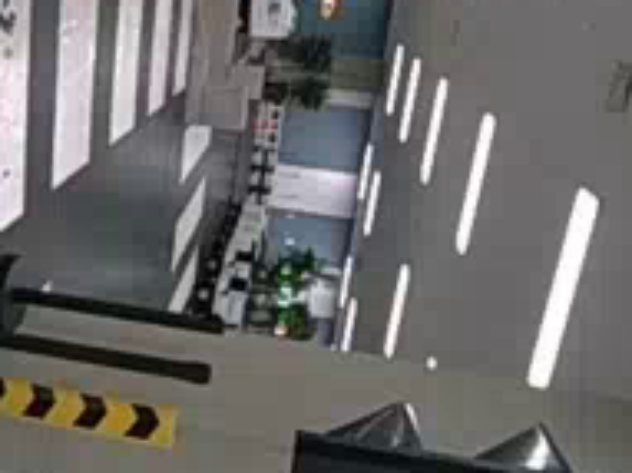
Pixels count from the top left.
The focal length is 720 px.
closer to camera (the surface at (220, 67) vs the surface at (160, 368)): the surface at (160, 368)
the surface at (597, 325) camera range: 3.94 metres
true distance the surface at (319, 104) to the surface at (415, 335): 6.65 metres
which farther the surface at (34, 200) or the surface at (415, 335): the surface at (415, 335)
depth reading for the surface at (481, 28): 7.28 metres
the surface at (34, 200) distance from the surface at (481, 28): 5.50 metres
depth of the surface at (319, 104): 13.64 metres
